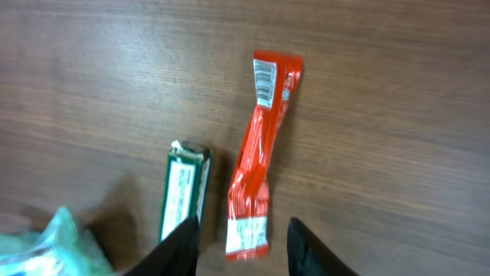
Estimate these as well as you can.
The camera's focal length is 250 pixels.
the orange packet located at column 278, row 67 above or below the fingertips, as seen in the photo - above
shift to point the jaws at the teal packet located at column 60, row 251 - 12.9 cm to the left, 7.5 cm down
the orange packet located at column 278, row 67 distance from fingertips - 11.0 cm
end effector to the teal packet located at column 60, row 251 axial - 5.2 cm
